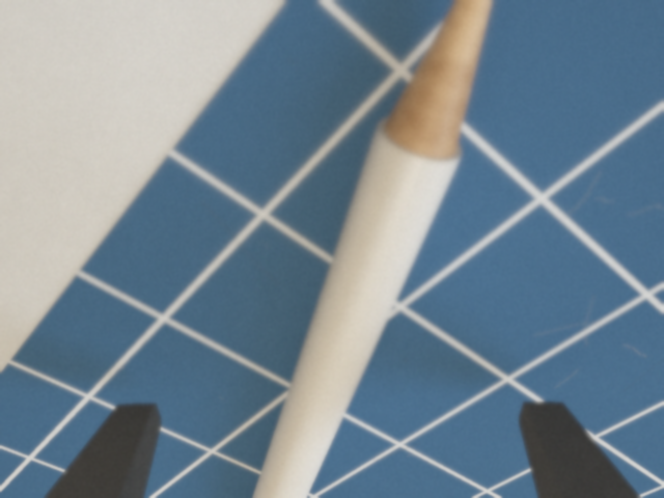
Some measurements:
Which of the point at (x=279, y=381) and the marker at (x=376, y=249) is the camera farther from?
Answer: The point at (x=279, y=381)
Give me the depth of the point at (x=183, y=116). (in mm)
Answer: 76 millimeters
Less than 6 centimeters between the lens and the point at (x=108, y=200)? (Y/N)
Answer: N
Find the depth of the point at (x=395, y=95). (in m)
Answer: 0.074 meters
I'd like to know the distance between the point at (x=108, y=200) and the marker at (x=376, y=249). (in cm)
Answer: 4.2 centimeters
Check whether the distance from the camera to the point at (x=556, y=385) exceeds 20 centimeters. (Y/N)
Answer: N
